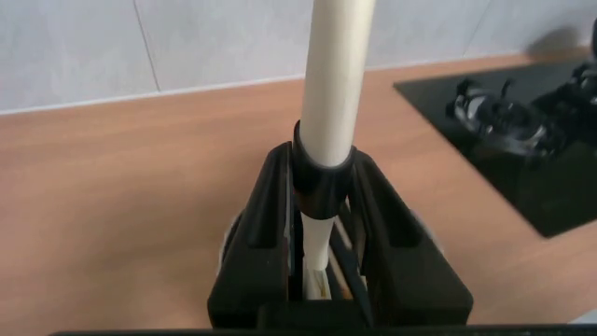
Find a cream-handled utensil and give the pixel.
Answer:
(334,84)

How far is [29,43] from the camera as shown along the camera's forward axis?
45.4 cm

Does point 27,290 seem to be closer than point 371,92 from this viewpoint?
Yes

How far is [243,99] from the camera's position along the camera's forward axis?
23.13 inches

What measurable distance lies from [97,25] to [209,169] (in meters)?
0.280

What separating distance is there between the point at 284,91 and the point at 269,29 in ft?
0.387

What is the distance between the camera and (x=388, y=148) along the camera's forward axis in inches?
18.96

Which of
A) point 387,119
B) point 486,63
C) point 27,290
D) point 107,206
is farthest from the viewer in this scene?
point 486,63

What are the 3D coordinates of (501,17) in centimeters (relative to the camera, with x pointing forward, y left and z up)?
(64.9, -43.8, 33.5)

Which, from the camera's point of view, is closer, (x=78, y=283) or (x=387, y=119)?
(x=78, y=283)

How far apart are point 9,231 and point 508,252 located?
0.630 meters

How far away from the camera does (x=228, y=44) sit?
1.825 ft

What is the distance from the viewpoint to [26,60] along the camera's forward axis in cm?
47.0

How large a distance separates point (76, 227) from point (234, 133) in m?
0.271

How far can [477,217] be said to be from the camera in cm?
41.9

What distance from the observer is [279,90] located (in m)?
0.613

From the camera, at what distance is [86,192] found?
0.425m

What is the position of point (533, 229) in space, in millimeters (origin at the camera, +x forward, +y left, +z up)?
(418, -326, -79)
